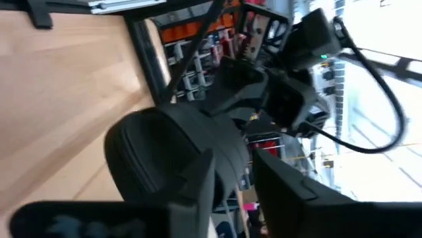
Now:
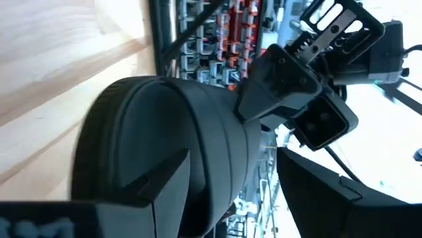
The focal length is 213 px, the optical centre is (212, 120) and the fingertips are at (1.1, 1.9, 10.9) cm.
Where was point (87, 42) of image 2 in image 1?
[93, 108]
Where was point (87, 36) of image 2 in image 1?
[92, 103]
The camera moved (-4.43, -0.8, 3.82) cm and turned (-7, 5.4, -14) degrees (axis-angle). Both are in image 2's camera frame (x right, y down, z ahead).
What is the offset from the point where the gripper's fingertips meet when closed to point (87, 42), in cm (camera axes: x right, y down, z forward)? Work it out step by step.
In image 1: (93, 108)
Lens distortion: small
Without the rotation = (93, 108) rotated by (7, -5.4, 14) degrees = (72, 47)
Shift in x = 72 - 87 = -15 px
Pixels from centre = 72 - 212 = -140 px
Depth = (focal length * move right - pixels from centre * move ahead) / shift = (213 * (-4.43) - (-140) * 3.82) / (-15) = (-943.59 - (-534.8)) / (-15) = -408.79 / (-15) = 27.3 cm
Right of the camera ≈ -16.2 cm
Down from the camera ≈ -10.1 cm
From the fingertips = (right, down, depth) - fingertips = (-16.2, -10.1, 27.3) - (1.1, 1.9, 10.9) = (-17.3, -12.0, 16.4) cm
Between the fingers? no
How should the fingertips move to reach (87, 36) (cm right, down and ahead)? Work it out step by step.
In image 1: (92, 103)
Lens distortion: small
Without the rotation = (92, 103) rotated by (7, -5.4, 14) degrees = (72, 41)
Shift in x = 72 - 87 = -15 px
Pixels from centre = 72 - 212 = -140 px
Depth = (focal length * move right - pixels from centre * move ahead) / shift = (213 * (-4.43) - (-140) * 3.82) / (-15) = (-943.59 - (-534.8)) / (-15) = -408.79 / (-15) = 27.3 cm
Right of the camera ≈ -16.2 cm
Down from the camera ≈ -10.9 cm
From the fingertips = (right, down, depth) - fingertips = (-16.2, -10.9, 27.3) - (1.1, 1.9, 10.9) = (-17.3, -12.8, 16.4) cm
Between the fingers? no
